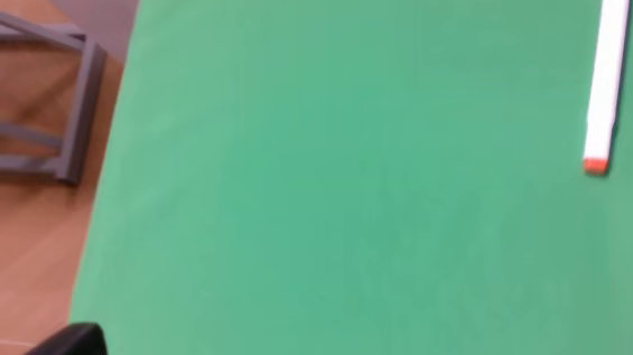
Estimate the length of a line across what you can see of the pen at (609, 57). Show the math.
Physical size ≈ 1.7 cm
Endpoints: (595, 55), (623, 59)
Size in the image = √((623 - 595)² + (59 - 55)²) = 28 px
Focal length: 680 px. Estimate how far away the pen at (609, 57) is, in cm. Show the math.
Distance = focal length × physical size / size in the image = 680 × 1.7 / 28 = 41.3 cm
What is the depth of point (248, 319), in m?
0.416
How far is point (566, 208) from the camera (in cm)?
40.8
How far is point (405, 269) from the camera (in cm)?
41.1
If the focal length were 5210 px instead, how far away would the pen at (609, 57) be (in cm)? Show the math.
Distance = focal length × physical size / size in the image = 5210 × 1.7 / 28 = 316.3 cm
